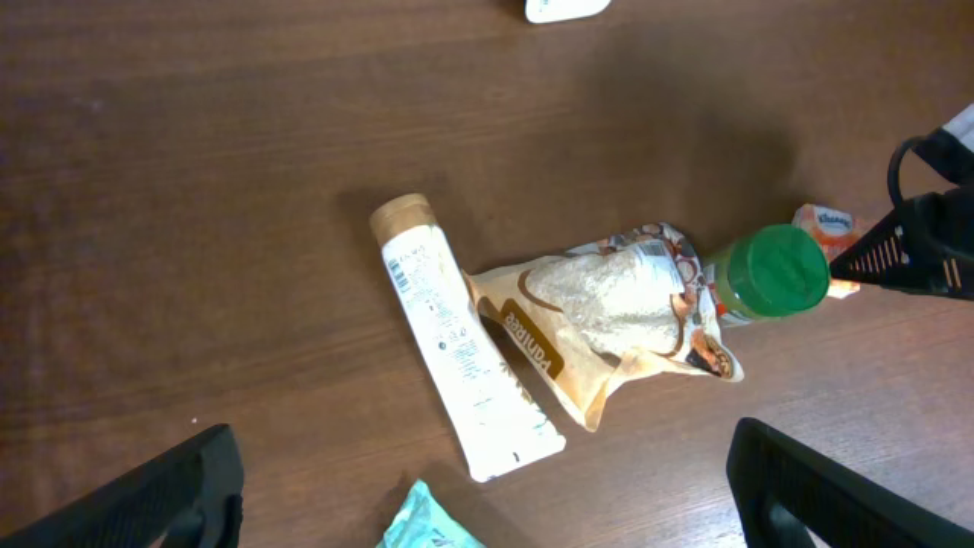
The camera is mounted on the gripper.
**Question:** how far sideways is the packet near (603, 309) from the tool tip
**Answer:** right: 3.5 inches

**Question:** Depth reading at the packet near (603, 309)?
**Answer:** 15.2 inches

**Question:** Say whether the white label near (650, 250) is less than 7 inches from the pincer tips. Reply YES or NO.
**Answer:** NO

**Question:** How close are the fingertips to the tube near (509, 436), distance-wise?
**Answer:** 9.9 inches

**Question:** How much farther forward along the gripper's pointing direction is the ribbed green plastic lid than the fingertips?
**Answer:** 9.9 inches

